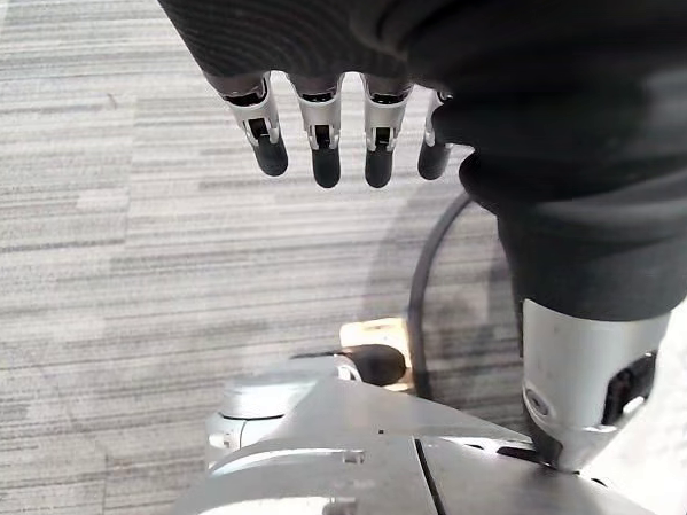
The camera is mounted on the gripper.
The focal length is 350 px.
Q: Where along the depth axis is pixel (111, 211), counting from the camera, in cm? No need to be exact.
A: 61 cm
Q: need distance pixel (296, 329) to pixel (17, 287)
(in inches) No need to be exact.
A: 18 in
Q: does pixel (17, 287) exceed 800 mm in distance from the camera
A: no
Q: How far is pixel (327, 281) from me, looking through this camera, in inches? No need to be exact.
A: 22 in
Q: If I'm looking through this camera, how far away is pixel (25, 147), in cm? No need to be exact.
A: 65 cm
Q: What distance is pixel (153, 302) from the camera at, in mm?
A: 565 mm
